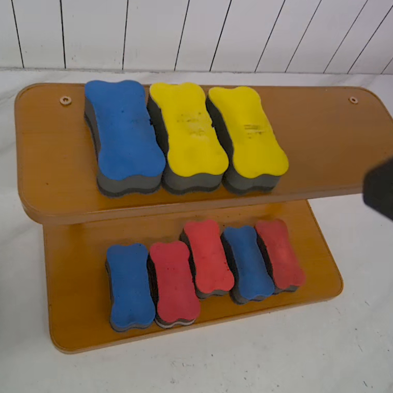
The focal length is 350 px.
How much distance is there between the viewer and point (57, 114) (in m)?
0.220

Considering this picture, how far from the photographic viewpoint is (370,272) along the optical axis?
40.4 centimetres

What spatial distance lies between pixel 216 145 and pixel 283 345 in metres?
0.210

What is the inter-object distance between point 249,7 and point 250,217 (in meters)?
0.283

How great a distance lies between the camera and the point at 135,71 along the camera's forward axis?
50.0 centimetres

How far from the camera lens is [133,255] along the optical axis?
1.001ft

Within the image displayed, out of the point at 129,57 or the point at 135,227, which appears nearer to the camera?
the point at 135,227

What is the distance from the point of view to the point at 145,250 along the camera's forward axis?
1.025 feet

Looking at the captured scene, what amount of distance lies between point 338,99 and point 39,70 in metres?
0.344

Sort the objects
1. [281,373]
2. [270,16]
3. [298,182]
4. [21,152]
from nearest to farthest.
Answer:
[21,152], [298,182], [281,373], [270,16]

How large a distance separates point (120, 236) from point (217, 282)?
102 millimetres

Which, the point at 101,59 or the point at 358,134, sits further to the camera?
the point at 101,59

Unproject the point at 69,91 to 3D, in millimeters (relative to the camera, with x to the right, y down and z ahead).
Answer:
(-84, -64, 232)

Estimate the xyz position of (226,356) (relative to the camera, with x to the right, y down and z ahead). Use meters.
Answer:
(0.027, 0.136, 0.308)

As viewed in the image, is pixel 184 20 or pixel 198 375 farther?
pixel 184 20

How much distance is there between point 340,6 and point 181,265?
0.446m

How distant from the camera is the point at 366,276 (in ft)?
1.309

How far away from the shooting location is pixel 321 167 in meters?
0.258

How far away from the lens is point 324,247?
39.4 centimetres

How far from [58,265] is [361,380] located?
0.991 ft

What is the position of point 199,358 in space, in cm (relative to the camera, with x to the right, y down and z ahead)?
(0.2, 13.6, 30.1)

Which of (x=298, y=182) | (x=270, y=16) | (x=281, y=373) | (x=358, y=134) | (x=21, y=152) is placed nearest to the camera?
(x=21, y=152)

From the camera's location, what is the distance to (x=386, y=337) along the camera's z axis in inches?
14.35
